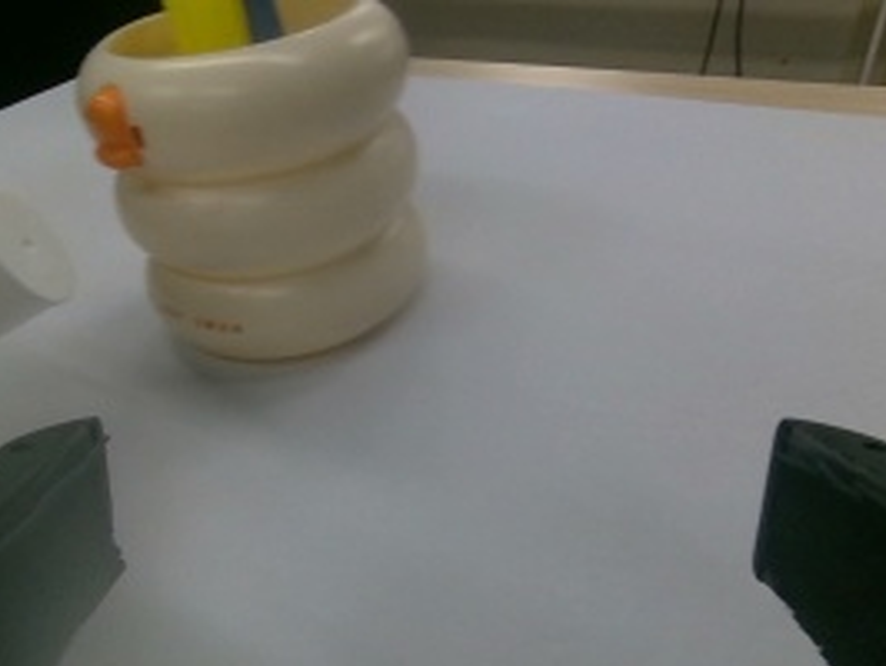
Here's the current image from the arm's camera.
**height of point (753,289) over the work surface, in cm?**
0 cm.

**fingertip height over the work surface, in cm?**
7 cm.

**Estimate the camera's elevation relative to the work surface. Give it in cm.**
15 cm.

